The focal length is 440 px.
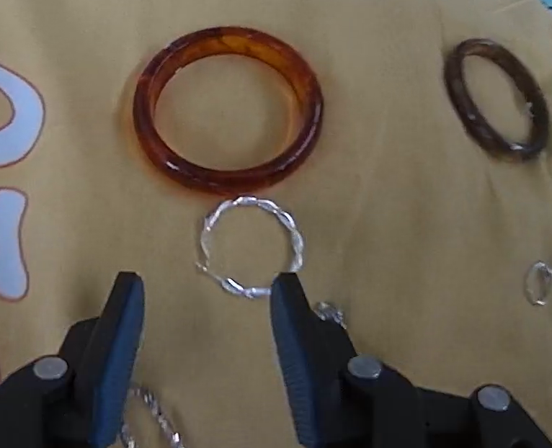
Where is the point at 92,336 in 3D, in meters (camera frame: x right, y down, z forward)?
(-0.039, 0.026, 0.089)

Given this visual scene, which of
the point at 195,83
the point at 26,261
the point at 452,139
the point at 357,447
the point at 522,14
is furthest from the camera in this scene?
the point at 522,14

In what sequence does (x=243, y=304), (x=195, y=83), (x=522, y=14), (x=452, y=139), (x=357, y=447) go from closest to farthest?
(x=357, y=447), (x=243, y=304), (x=195, y=83), (x=452, y=139), (x=522, y=14)

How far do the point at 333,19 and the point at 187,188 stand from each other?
0.375 feet

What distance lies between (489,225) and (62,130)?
18.6cm

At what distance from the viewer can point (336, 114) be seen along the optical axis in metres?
0.184

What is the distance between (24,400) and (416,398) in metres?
0.071

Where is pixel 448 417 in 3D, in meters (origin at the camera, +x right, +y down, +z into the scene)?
(0.035, 0.039, 0.078)

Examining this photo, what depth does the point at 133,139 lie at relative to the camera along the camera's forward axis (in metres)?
0.158

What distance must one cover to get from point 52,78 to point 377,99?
140mm

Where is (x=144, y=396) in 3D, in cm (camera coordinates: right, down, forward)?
(-3.9, 5.6, 12.8)

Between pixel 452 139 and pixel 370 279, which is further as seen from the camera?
pixel 452 139

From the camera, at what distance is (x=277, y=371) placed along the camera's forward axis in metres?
0.145

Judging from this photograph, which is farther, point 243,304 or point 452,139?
point 452,139

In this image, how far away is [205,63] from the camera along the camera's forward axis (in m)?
0.176

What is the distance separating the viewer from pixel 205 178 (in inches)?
6.17

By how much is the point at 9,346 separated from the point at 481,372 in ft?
0.581

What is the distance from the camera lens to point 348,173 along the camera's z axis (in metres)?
0.178

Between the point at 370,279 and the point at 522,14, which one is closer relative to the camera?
the point at 370,279

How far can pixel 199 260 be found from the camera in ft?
0.496

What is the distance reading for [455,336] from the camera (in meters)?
0.167

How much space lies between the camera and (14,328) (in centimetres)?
12.0

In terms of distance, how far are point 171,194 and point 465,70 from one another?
0.172m
